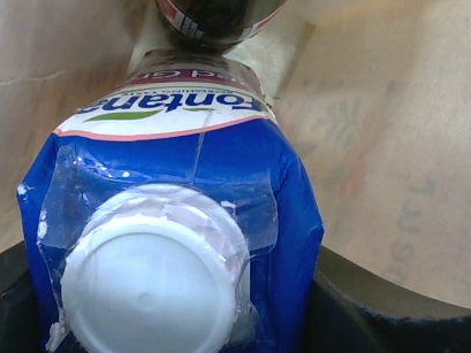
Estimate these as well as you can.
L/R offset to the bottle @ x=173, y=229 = Right by 0.1 centimeters
